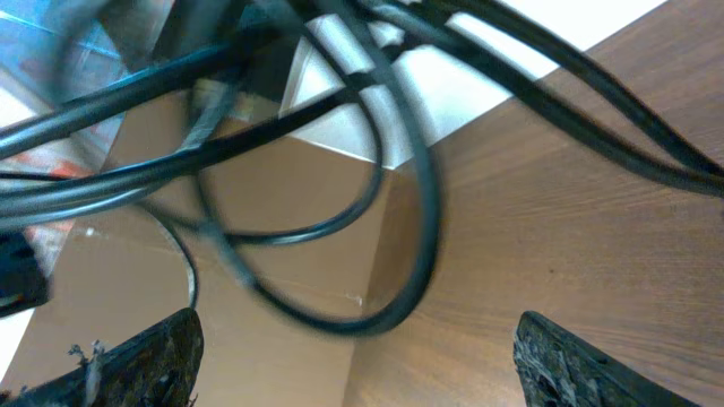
Operator: What distance separates point column 386, row 231 from the camera?
Options: 59.4 inches | 117.4 inches | 42.3 inches | 83.5 inches
Robot: 42.3 inches
Operator: whats closer to the camera point column 651, row 91 or point column 353, row 289
Options: point column 353, row 289 | point column 651, row 91
Robot: point column 651, row 91
Operator: Which has the lower depth value, point column 354, row 232 or point column 559, row 242?
Options: point column 559, row 242 | point column 354, row 232
Robot: point column 559, row 242
Operator: Measure the straight-line distance from point column 115, row 164 to point column 386, row 231.
Options: 20.2 inches | 13.9 inches | 29.2 inches | 42.3 inches
Robot: 29.2 inches
Operator: Along the viewing direction, how far away is point column 28, row 321?
Options: 3.7 inches | 7.6 inches | 32.5 inches | 15.7 inches
Robot: 32.5 inches
Operator: I'd like the distance from the camera to point column 115, row 164.
Options: 37.1 inches | 19.3 inches | 10.1 inches
Robot: 37.1 inches
Operator: How distant is point column 354, row 232 from point column 28, row 321?
Options: 53.7 inches | 31.7 inches
Robot: 31.7 inches
